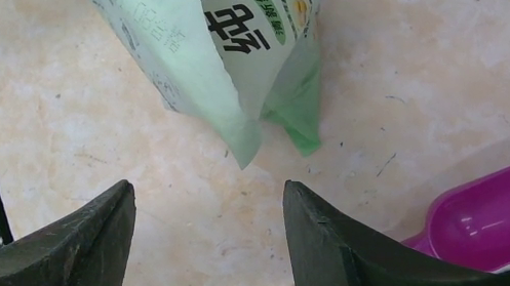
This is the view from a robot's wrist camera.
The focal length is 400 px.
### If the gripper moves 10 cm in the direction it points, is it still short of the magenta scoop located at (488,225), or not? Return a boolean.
False

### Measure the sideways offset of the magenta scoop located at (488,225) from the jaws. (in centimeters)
right by 19.8

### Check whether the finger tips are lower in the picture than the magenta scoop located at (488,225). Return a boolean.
False

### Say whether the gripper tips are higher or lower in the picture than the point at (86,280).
Higher

